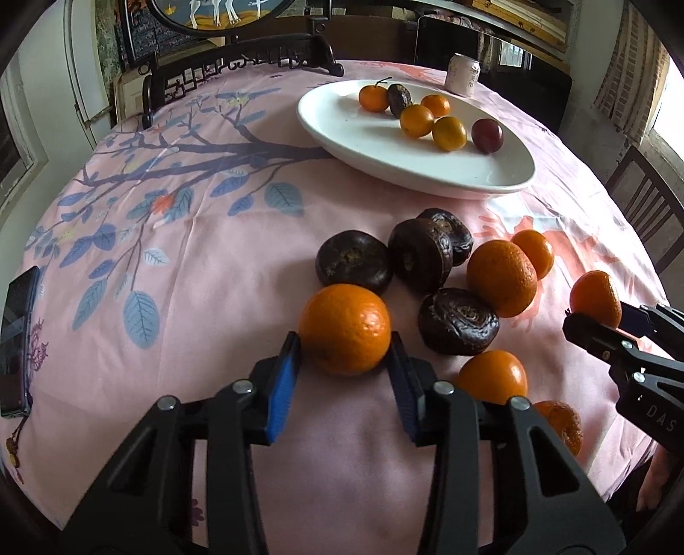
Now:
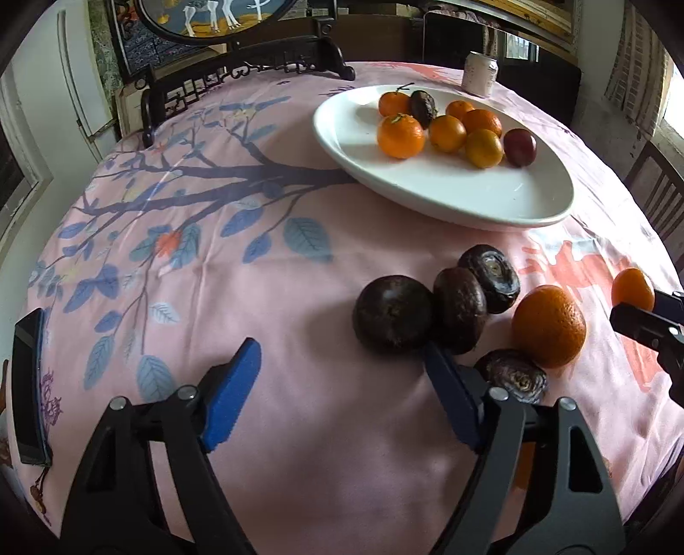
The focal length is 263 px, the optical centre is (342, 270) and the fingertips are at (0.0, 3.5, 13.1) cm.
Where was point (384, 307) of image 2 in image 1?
[342, 253]
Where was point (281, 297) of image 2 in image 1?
[258, 242]
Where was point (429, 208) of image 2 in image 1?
[389, 173]
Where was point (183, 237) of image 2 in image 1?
[177, 198]
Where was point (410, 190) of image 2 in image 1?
[372, 157]
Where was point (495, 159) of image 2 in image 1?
[459, 142]
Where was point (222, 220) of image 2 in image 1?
[213, 184]
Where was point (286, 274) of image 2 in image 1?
[263, 223]
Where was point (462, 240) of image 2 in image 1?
[421, 205]
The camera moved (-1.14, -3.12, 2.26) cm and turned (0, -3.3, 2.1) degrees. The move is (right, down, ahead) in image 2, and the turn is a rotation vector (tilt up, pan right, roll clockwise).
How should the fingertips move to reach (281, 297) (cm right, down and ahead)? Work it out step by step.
Match in image 1: (258, 242)
Lens distortion: small
With the camera's turn undone = (258, 242) rotated by (0, 3.3, -2.1) degrees = (273, 245)
Shift in y = 245 - 297 = -52 px
Pixels from centre = 245 - 270 = -25 px
Depth = (focal length · move down - pixels from centre · move ahead) / shift = (263 · (-3.12) - (-25) · 2.26) / (-52) = (-820.56 - (-56.5)) / (-52) = -764.06 / (-52) = 14.7 cm
Right of the camera = (x - centre x) · depth / focal length = (281 - 342) · 14.7 / 263 = -3.4 cm
Down from the camera = (y - centre y) · depth / focal length = (297 - 270) · 14.7 / 263 = 1.5 cm
Offset = (right, down, depth) - fingertips = (-3.4, 1.5, 14.7) - (0.0, 3.5, 13.1) = (-3.4, -2.0, 1.6) cm
Between the fingers? no
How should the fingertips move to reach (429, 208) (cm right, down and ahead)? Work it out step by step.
Match in image 1: (389, 173)
Lens distortion: too large to triangulate
Estimated depth ≈ 14.2 cm
Right of the camera ≈ 5.0 cm
Down from the camera ≈ -3.6 cm
Offset = (right, down, depth) - fingertips = (5.0, -3.6, 14.2) - (0.0, 3.5, 13.1) = (5.0, -7.1, 1.1) cm
Between the fingers? no
